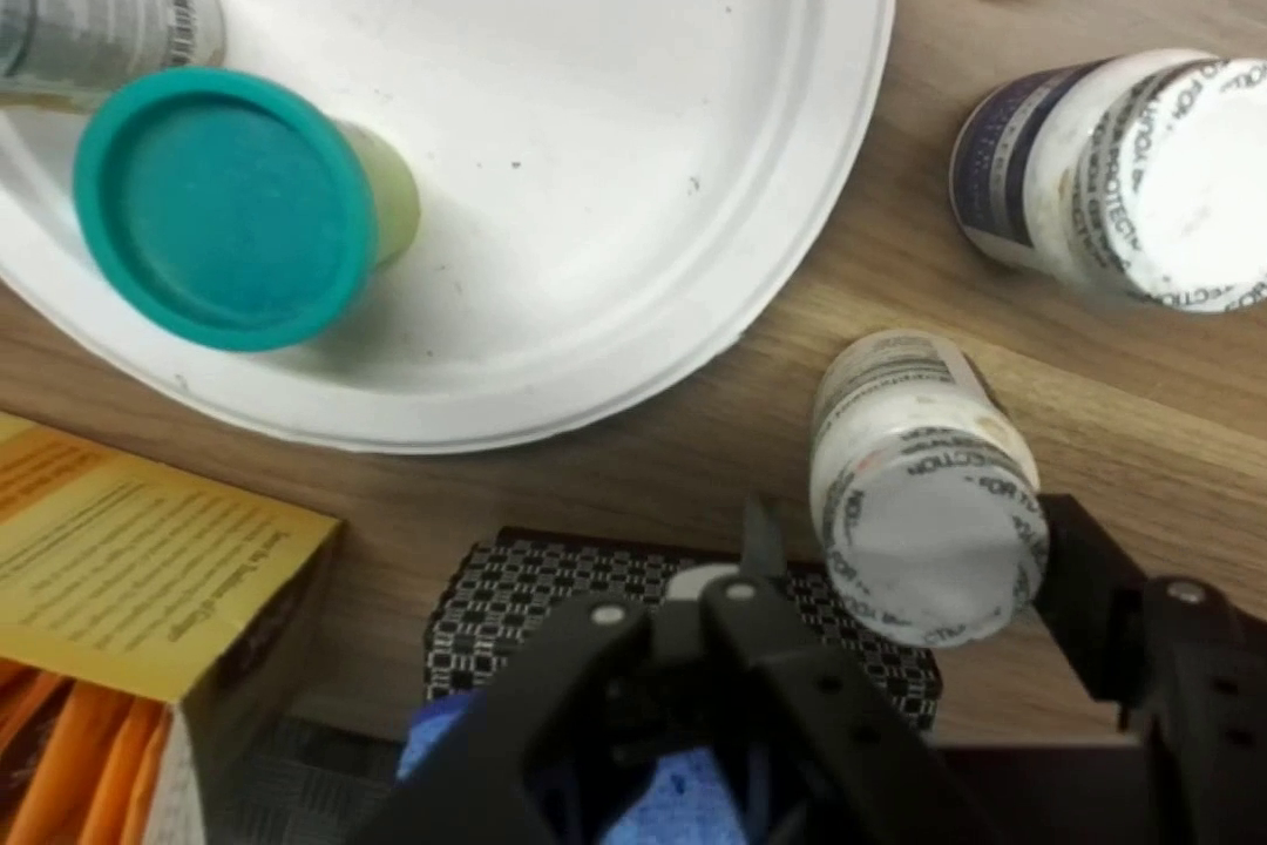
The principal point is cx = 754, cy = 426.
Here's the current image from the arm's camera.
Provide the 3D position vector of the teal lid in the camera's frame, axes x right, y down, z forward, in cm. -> -10.0, -4.6, 16.2
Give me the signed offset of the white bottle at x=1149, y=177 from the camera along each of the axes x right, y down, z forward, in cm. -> 6.2, -4.0, 13.6
